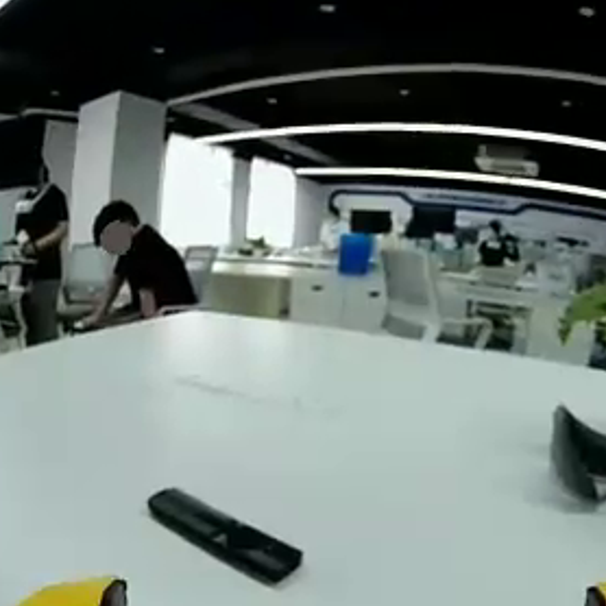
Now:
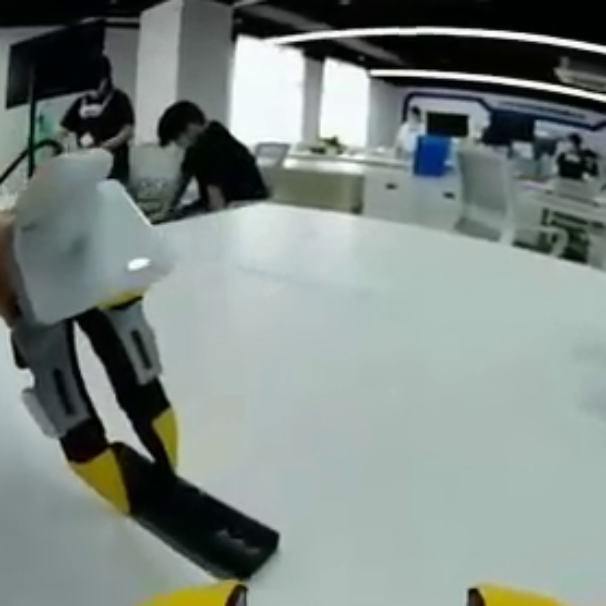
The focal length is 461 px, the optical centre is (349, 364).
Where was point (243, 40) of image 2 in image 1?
[175, 139]
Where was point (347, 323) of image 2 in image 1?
[281, 433]
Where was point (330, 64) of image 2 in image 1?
[257, 164]
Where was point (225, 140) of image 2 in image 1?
[157, 243]
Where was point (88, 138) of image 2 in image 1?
[24, 235]
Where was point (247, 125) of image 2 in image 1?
[177, 227]
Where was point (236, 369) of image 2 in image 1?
[178, 482]
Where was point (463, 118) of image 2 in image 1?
[386, 214]
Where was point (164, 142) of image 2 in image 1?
[98, 243]
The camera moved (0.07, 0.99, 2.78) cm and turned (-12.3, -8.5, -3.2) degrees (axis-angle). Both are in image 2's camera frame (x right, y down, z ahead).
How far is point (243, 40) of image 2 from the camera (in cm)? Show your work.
In image 1: (175, 139)
Lens distortion: too large to triangulate
Depth ≈ 405.0 cm
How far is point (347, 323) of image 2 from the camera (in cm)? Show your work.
In image 1: (281, 433)
Lens distortion: small
Without the rotation = (281, 433) rotated by (12.3, 8.5, 3.2) degrees = (349, 331)
Parallax in y = 331 − 323 = 8 px, too small to triangulate
Depth ≈ 54.4 cm
